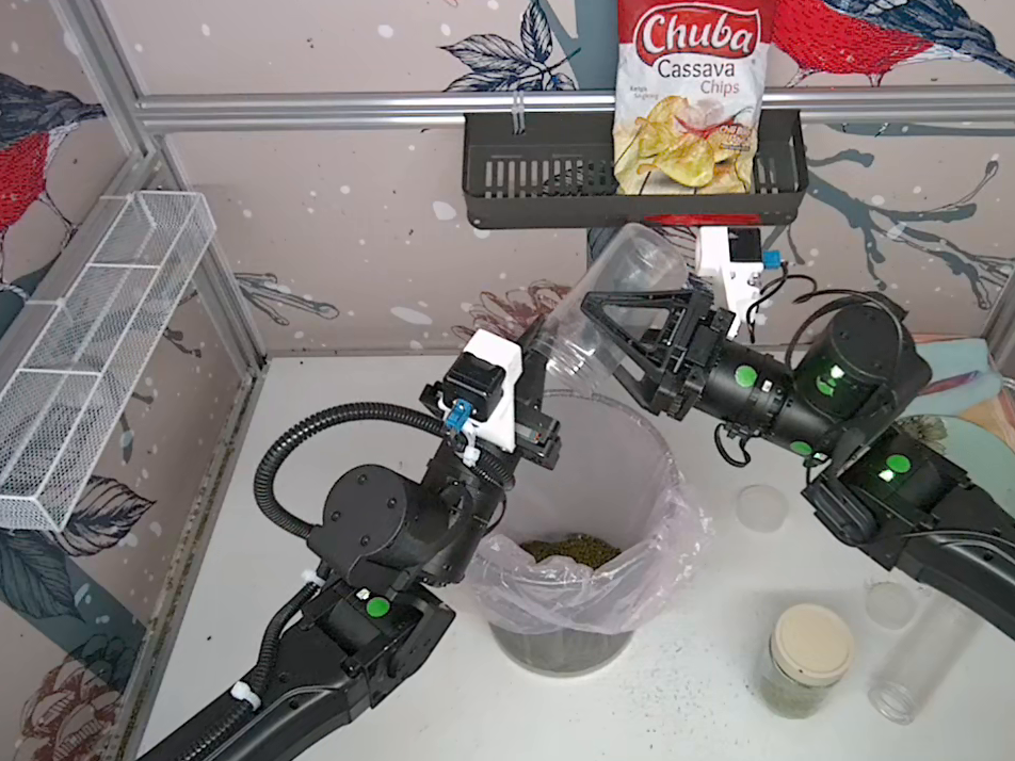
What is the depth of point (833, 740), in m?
0.862
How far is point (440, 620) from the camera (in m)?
0.534
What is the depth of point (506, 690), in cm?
90.1
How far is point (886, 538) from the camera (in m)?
0.514
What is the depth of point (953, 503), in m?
0.514
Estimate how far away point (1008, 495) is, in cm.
103.4
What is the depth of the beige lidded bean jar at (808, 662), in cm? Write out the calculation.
Edges: (767, 654), (848, 670)
Physical span ≈ 7.9 cm
Apparent span = sqrt((848 - 767)^2 + (670 - 654)^2) = 83 px
Focal length ≈ 770 px
Distance = focal length * physical span / apparent span = 770 * 7.9 / 83 = 73.3 cm
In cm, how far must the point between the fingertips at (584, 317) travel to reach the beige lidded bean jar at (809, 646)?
42.2
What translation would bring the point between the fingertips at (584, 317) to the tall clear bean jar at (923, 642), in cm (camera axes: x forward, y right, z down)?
33.7, 40.3, 34.2
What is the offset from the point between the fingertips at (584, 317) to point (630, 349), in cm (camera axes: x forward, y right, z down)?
-5.3, 3.1, 2.9
